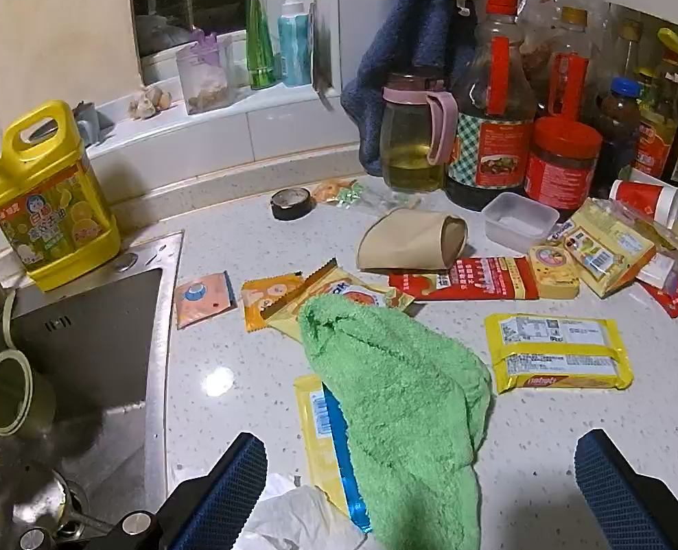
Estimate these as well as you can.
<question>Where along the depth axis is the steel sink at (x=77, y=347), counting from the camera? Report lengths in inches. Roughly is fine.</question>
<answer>Its depth is about 20 in.</answer>
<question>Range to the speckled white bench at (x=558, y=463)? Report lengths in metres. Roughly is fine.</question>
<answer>Depth: 0.24 m.</answer>
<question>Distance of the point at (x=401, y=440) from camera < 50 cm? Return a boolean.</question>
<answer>True</answer>
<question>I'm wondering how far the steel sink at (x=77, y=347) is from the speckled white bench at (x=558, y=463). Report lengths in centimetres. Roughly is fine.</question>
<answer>That's roughly 59 cm.</answer>
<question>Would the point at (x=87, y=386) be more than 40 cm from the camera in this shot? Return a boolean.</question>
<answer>True</answer>
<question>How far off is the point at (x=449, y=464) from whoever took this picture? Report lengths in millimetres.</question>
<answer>Somewhere near 238 mm.</answer>
